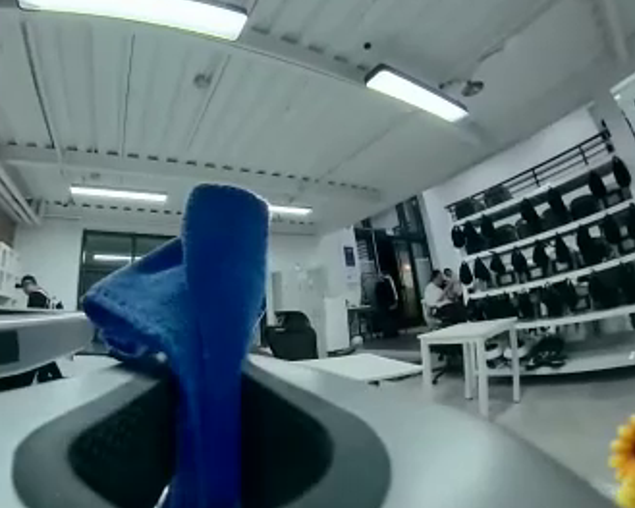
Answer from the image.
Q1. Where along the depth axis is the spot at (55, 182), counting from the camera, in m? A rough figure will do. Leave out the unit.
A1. 2.69

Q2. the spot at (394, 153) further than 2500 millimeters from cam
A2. Yes

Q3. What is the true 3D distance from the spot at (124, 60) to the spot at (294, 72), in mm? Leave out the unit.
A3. 1363

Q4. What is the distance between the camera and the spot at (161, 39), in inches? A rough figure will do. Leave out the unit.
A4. 57

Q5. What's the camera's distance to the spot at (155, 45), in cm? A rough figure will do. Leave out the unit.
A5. 149

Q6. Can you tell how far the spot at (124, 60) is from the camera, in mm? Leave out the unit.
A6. 1509

